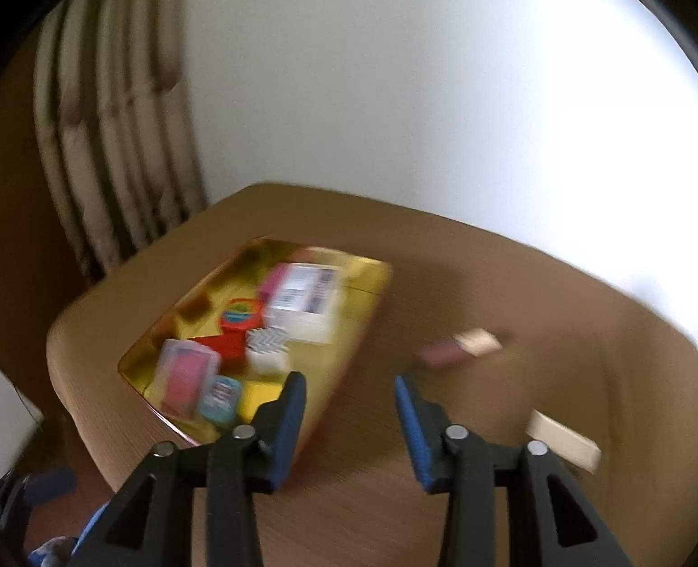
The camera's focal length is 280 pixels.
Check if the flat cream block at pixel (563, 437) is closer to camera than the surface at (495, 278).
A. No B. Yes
B
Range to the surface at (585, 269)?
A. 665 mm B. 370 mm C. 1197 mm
B
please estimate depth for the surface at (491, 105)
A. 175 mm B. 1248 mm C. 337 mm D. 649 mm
C
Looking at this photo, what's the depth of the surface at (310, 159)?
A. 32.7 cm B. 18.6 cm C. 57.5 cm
C
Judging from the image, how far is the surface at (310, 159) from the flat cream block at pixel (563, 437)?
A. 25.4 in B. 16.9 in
A
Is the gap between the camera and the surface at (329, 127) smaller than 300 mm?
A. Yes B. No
B
